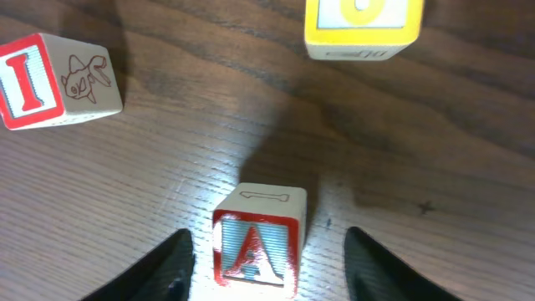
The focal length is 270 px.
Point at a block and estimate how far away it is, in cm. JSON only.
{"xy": [357, 29], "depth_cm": 7.2}
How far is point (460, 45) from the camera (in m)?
0.094
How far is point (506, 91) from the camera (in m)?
0.094
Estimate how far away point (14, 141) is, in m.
0.141
